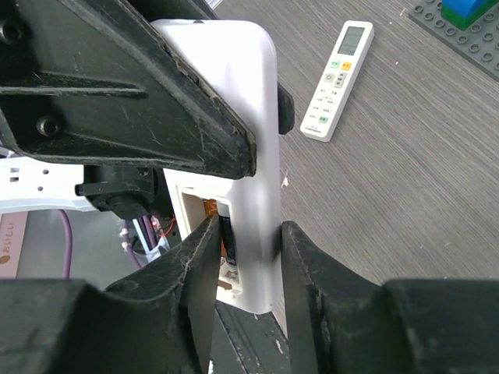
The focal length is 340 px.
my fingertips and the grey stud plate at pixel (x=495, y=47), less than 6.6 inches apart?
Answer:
Nope
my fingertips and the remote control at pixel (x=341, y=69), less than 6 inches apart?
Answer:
Nope
